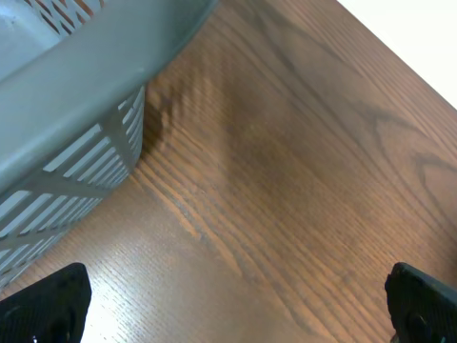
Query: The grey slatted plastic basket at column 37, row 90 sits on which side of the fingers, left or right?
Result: Left
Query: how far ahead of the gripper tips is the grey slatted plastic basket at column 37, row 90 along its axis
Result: 1.1 cm
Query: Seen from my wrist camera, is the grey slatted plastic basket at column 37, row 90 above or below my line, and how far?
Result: Up: 5.6 cm
